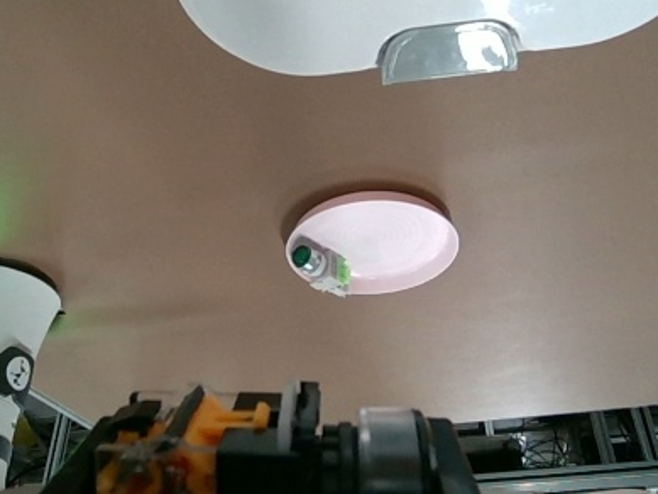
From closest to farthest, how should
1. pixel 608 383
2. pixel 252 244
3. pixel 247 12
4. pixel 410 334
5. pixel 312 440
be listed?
pixel 312 440
pixel 247 12
pixel 252 244
pixel 410 334
pixel 608 383

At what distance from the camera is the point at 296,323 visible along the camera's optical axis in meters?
0.871

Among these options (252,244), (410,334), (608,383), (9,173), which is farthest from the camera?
(608,383)

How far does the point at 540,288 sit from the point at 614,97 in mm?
318

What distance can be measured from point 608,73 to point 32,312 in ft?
2.085

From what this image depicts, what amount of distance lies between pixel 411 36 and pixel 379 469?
8.41 inches

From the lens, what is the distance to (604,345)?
940mm

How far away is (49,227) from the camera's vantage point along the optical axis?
67.7 centimetres

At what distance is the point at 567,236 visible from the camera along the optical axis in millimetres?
707

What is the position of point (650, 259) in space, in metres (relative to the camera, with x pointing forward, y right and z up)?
(0.749, 0.364, -0.014)

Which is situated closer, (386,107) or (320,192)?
(386,107)

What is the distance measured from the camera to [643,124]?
1.852ft

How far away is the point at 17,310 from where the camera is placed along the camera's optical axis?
0.720 m

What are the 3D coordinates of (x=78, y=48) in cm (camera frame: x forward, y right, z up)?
(48.2, -18.9, 15.0)

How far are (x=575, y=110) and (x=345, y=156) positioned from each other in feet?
0.656

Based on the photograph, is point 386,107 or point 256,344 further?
point 256,344

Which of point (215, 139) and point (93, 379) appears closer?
point (215, 139)

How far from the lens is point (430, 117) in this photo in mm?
553

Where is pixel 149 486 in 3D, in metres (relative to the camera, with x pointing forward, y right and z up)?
(0.131, -0.036, -0.047)

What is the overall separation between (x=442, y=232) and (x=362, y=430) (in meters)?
0.546

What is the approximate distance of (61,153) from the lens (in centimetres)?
58.1

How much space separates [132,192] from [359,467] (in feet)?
1.776

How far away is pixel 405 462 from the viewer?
136mm
